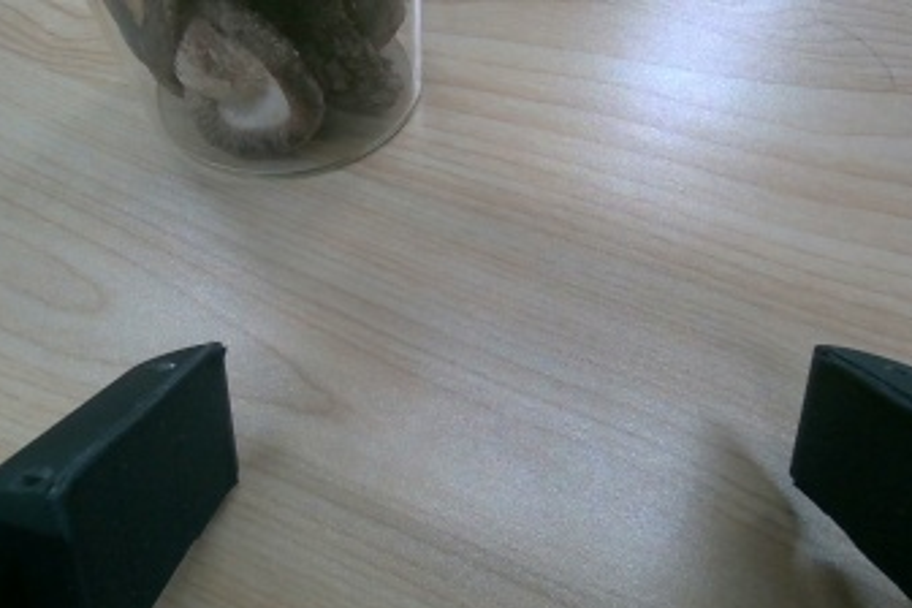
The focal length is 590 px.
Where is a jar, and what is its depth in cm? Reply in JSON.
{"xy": [278, 80], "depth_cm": 11.0}
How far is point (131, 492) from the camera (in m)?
0.062
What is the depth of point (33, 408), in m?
0.100
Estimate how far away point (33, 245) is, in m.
0.115
